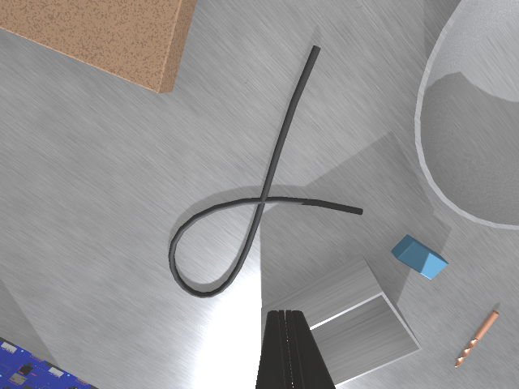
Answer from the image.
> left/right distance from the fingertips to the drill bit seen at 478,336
It comes to 18.9 cm right.
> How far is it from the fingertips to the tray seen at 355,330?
approx 16.6 cm
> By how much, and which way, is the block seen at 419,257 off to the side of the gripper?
I'd say 11.2 cm right.
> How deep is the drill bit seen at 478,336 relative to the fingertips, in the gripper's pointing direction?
Estimated 9.8 cm.
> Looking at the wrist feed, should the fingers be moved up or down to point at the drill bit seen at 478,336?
In the picture, down.
